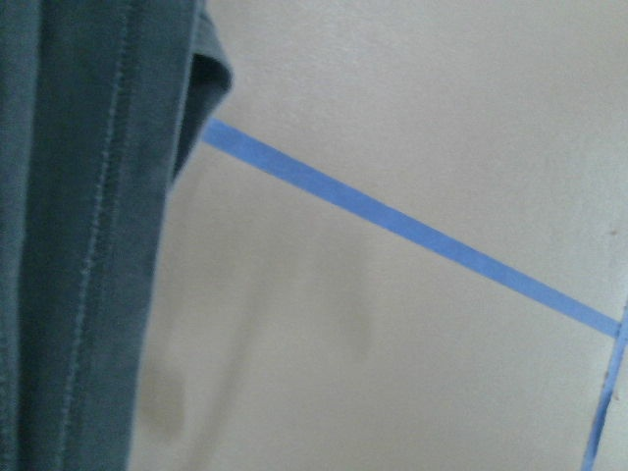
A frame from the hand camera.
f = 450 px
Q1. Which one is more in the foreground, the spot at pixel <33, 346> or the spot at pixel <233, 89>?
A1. spot at pixel <33, 346>

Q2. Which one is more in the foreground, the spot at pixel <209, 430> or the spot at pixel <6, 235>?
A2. spot at pixel <6, 235>

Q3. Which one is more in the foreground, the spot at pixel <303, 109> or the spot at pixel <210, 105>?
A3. spot at pixel <210, 105>

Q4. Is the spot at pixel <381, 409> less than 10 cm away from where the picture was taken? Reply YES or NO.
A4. NO.

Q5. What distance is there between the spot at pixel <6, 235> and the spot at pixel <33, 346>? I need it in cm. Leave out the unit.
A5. 3.4

